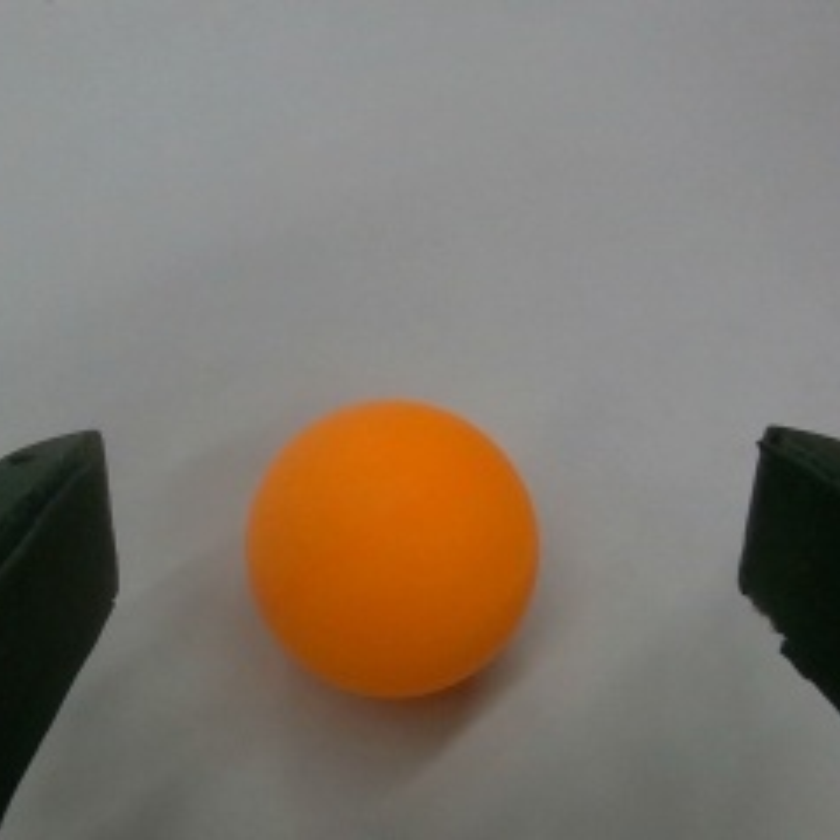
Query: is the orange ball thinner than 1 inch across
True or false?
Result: false
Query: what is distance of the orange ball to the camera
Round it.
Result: 4 inches
